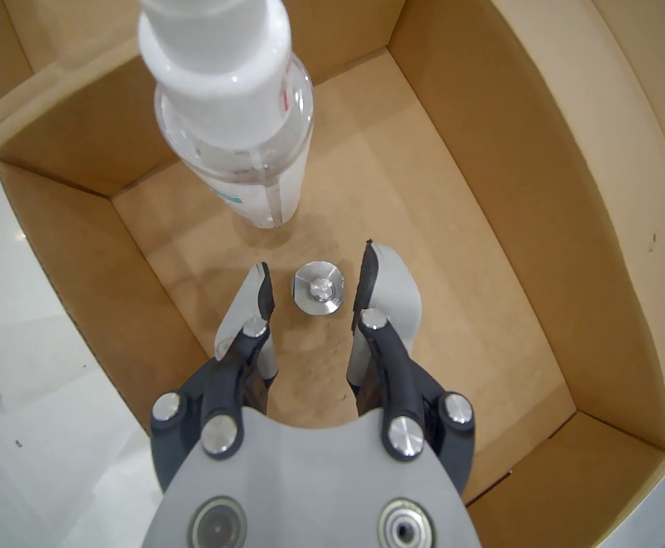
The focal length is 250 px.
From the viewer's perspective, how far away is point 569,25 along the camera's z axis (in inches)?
4.89

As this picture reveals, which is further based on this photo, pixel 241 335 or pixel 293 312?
pixel 293 312

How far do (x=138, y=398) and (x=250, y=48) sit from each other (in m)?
0.114

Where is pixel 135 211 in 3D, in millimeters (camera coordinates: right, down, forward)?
(-111, -29, 143)

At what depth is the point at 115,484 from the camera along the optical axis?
0.144m

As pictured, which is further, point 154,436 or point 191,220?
point 191,220

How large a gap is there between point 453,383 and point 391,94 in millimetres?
198

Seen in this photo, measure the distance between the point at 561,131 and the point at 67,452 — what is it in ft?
1.088

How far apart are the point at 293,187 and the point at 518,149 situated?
0.121 m

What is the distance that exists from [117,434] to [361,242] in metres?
0.196

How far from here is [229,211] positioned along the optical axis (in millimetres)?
149

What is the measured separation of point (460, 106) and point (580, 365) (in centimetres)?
18.9

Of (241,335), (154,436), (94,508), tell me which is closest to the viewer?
(154,436)

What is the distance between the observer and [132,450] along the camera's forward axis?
145 mm

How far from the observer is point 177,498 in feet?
0.149

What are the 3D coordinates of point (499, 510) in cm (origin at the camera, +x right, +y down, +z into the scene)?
(12.0, 17.2, 14.9)

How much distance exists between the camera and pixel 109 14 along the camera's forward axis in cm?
8.2

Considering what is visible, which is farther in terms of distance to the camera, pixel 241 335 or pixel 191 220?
pixel 191 220

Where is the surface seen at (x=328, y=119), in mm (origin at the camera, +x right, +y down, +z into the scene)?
(2, -89, 154)

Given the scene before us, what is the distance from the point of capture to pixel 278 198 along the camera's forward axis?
0.299 feet

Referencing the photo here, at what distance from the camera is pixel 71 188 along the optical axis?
115mm

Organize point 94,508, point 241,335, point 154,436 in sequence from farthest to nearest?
point 94,508 → point 241,335 → point 154,436

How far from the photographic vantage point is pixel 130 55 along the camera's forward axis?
0.274 feet
